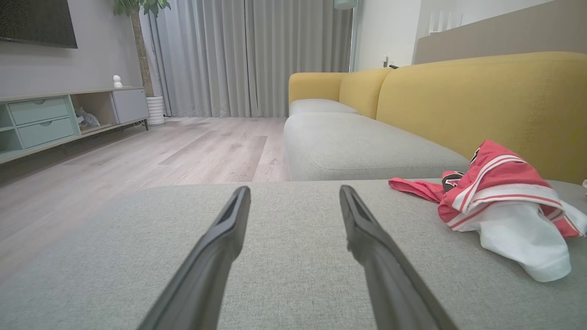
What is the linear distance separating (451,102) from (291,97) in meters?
2.242

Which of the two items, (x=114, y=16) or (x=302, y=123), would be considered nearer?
(x=302, y=123)

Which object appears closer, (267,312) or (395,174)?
(267,312)

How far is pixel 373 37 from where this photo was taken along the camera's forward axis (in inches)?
98.04

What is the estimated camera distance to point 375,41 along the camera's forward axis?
7.998 ft

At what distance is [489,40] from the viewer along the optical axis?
1.045 metres

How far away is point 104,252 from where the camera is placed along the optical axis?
272mm

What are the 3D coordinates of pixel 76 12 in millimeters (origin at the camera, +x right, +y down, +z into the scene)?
(-2097, -1580, 2013)

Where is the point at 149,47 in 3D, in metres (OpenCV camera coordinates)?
(-2.134, -1.884, 3.228)

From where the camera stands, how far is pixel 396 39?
196.2 cm

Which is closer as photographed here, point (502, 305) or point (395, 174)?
point (502, 305)

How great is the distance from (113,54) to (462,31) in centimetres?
335.8

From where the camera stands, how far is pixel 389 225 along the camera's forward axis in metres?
0.307

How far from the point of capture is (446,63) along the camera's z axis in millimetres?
1005

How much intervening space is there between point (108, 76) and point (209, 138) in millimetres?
1427

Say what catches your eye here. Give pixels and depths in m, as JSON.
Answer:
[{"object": "garment", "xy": [500, 201], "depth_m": 0.253}]

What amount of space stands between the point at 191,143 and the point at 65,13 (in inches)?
61.00

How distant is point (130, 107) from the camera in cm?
234.6
